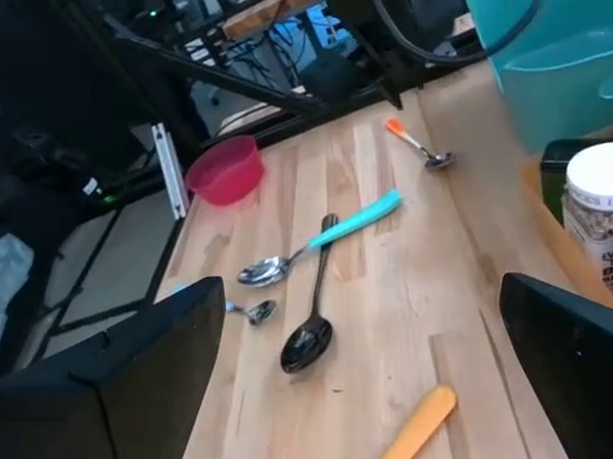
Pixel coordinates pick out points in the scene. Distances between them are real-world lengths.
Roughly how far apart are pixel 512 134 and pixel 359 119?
238 mm

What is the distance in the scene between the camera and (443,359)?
12.08 inches

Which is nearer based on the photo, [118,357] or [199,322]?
[118,357]

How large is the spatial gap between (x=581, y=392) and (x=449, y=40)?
2.136ft

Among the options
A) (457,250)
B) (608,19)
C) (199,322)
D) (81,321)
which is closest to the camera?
(199,322)

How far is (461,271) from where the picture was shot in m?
0.352

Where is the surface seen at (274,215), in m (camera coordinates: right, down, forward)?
(-0.040, -0.018, 0.542)

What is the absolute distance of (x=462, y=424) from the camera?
27.0 centimetres

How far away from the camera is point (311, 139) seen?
63.9cm

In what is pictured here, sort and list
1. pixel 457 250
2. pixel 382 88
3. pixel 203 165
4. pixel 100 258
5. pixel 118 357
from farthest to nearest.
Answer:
pixel 100 258, pixel 203 165, pixel 382 88, pixel 457 250, pixel 118 357

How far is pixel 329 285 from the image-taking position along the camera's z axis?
41.2cm

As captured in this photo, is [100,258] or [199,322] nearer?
[199,322]

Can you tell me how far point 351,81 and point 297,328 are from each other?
0.231 meters

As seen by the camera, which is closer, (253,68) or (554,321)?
(554,321)

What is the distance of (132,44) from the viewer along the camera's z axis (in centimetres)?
59.5

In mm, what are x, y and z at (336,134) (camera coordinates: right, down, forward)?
(44, -140, 618)

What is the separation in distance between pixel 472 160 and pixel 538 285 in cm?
38.2

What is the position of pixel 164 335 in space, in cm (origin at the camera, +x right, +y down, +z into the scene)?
(-2.5, 1.9, 7.7)

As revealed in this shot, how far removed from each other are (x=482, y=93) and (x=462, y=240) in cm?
25.0

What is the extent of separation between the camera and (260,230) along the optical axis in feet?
1.746

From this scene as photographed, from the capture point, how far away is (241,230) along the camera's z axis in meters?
0.552

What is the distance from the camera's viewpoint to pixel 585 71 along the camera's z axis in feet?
0.927

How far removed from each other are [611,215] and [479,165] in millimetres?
220
